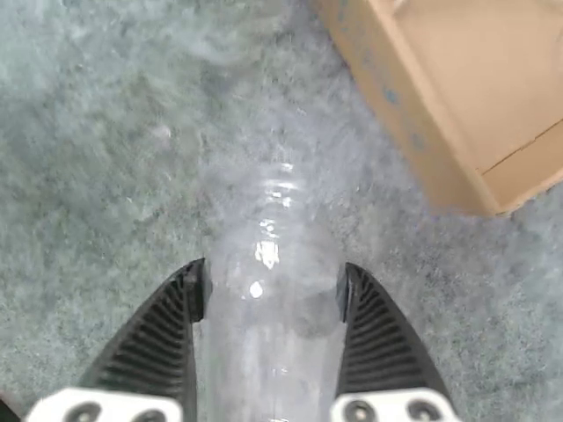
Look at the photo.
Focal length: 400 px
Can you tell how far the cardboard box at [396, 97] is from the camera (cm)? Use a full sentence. Along the camera's viewing axis, the cardboard box at [396, 97] is 17.7 cm out.
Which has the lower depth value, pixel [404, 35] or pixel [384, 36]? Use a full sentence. Of pixel [404, 35] and pixel [384, 36], the lower depth value goes to pixel [384, 36].
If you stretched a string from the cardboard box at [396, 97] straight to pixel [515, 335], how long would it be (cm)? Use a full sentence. The vector from the cardboard box at [396, 97] to pixel [515, 335] has a length of 15.9 cm.
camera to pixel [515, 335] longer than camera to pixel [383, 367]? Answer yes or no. Yes.
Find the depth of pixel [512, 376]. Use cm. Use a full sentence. The scene depth at pixel [512, 376] is 23.3 cm.
